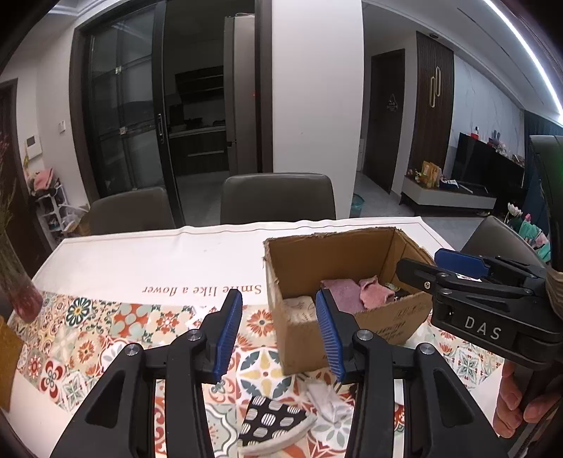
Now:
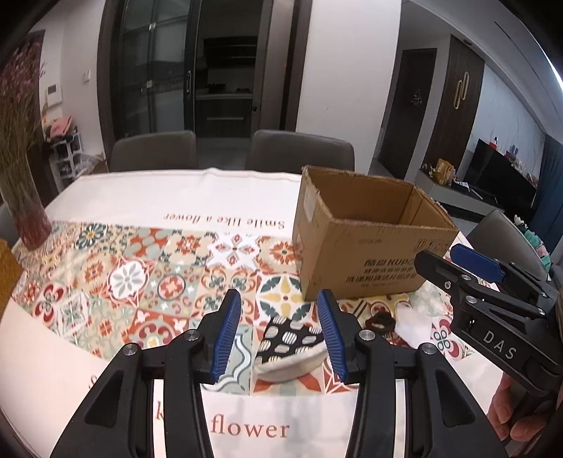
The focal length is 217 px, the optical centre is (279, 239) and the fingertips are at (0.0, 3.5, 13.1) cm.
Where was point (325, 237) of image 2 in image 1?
[287, 334]
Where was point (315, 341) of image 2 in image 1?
[292, 423]
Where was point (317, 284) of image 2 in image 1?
[291, 365]
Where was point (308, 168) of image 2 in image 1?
[269, 241]
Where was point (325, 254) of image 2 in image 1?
[291, 348]
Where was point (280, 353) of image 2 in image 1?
[258, 438]
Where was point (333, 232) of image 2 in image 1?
[294, 332]
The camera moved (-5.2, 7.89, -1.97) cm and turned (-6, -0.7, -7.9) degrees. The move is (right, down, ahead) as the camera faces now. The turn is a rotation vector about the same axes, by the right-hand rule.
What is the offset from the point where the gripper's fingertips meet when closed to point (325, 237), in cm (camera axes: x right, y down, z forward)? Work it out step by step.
In image 1: (287, 334)
Lens distortion: too large to triangulate
Depth by eye ≈ 23.3 cm
Right of the camera = (x - centre x) · depth / focal length = (325 - 279) · 23.3 / 217 = 4.9 cm
Down from the camera = (y - centre y) · depth / focal length = (237 - 239) · 23.3 / 217 = -0.2 cm
From the fingertips = (right, down, depth) - fingertips = (4.9, -0.2, 23.3) - (0.0, 3.5, 13.1) = (4.9, -3.7, 10.2) cm
Would closing now pinch that exact spot? no
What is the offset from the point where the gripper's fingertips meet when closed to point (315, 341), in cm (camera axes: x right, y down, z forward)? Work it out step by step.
In image 1: (292, 423)
Lens distortion: too large to triangulate
Depth by eye ≈ 22.7 cm
Right of the camera ≈ 4.2 cm
Down from the camera ≈ 11.6 cm
From the fingertips = (right, down, depth) - fingertips = (4.2, 11.6, 22.7) - (0.0, 3.5, 13.1) = (4.2, 8.1, 9.6) cm
Would closing now pinch that exact spot? no
